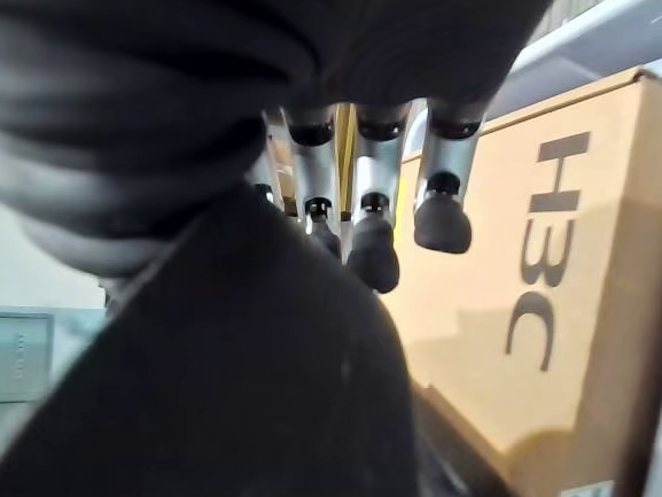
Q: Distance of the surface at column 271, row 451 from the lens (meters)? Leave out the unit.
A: 0.048
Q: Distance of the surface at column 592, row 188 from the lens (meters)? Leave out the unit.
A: 0.251
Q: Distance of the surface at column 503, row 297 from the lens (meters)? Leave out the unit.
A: 0.306
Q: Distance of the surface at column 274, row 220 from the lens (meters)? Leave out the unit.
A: 0.064
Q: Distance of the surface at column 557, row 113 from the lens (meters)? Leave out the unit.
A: 0.288
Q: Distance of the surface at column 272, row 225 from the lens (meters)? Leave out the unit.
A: 0.063
